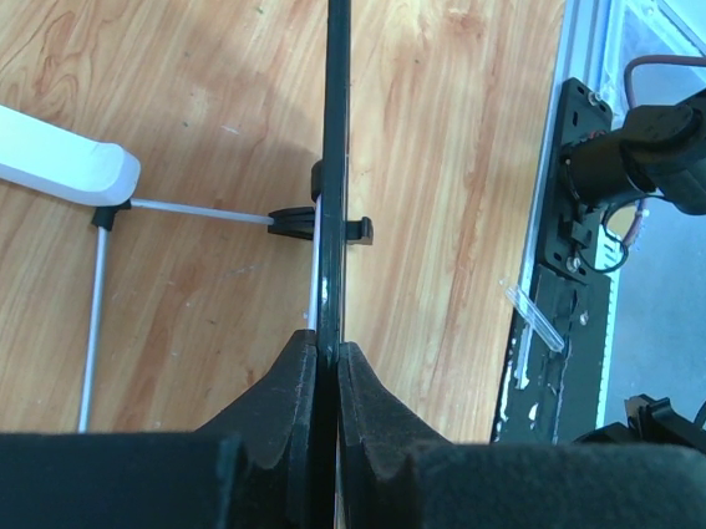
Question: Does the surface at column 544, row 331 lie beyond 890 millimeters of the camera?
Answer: nope

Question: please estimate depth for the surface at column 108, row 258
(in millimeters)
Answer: around 286 millimeters

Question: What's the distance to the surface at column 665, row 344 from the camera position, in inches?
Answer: around 22.6 inches

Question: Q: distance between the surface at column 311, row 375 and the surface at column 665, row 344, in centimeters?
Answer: around 57.7 centimeters

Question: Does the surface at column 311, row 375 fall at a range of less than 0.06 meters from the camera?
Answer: nope

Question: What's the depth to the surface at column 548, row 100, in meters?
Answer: around 0.528 meters

